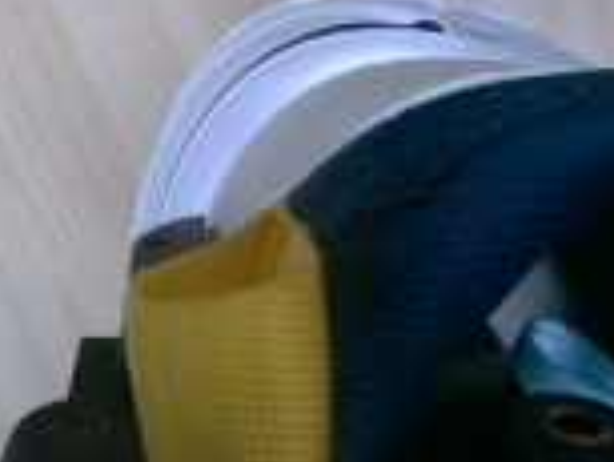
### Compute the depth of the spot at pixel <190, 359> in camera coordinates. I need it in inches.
Roughly 2.9 in from the viewpoint.

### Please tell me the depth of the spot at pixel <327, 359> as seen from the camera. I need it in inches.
That's 3.1 in.

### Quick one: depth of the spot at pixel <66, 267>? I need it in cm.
Roughly 27.0 cm.

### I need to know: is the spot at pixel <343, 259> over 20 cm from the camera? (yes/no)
no

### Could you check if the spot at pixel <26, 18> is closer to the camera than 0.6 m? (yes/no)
yes

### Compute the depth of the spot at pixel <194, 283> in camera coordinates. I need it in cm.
It's roughly 8.0 cm from the lens.

